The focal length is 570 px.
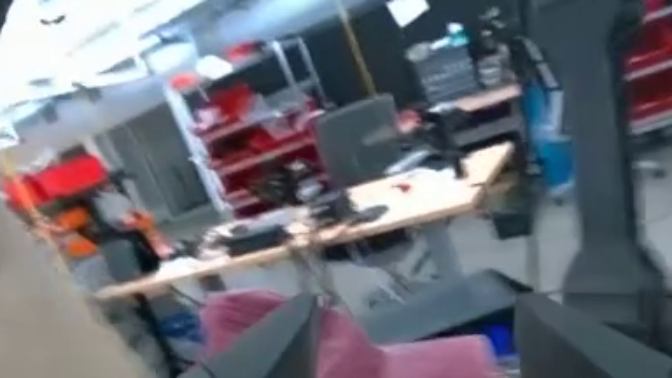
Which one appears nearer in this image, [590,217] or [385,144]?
[590,217]

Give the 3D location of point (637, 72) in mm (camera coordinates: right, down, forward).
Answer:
(2029, -781, 3714)

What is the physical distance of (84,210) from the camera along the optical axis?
274.6 centimetres

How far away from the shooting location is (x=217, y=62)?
4.886m

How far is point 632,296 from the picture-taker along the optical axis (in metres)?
0.393

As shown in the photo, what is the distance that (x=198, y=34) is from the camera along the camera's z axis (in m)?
4.901

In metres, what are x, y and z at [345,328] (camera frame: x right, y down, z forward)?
(0.008, 0.102, 0.410)

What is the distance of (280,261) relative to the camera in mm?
2063

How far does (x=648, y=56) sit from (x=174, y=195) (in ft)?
12.361

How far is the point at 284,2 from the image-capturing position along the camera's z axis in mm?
4712

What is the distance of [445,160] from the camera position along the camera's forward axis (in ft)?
7.548

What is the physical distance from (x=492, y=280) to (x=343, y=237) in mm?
664

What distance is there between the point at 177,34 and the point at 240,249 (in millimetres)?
3239

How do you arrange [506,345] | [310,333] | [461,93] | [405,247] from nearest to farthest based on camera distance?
1. [310,333]
2. [506,345]
3. [405,247]
4. [461,93]

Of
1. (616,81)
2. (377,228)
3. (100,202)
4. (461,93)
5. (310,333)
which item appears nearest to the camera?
(310,333)

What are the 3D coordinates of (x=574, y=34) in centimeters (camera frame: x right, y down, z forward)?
(18.6, -12.0, 43.5)

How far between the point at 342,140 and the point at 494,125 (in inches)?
52.67

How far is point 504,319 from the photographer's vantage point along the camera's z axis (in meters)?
1.163

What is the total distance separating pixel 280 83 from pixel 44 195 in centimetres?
248.8

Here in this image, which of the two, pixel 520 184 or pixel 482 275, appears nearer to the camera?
pixel 482 275

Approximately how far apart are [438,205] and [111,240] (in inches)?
61.29

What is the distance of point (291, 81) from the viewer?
15.608ft

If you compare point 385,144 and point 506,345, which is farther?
point 385,144
